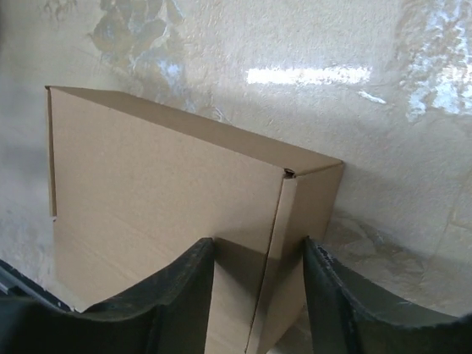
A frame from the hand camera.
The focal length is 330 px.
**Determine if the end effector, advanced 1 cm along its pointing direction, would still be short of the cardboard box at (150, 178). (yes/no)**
yes

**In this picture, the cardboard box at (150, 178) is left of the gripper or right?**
left

